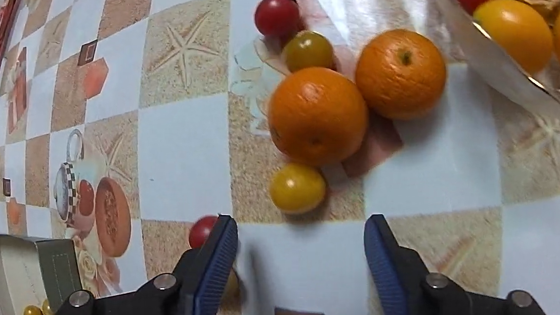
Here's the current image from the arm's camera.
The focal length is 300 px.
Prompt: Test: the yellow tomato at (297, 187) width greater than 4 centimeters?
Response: no

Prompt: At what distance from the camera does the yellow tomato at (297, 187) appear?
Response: 11.9 centimeters

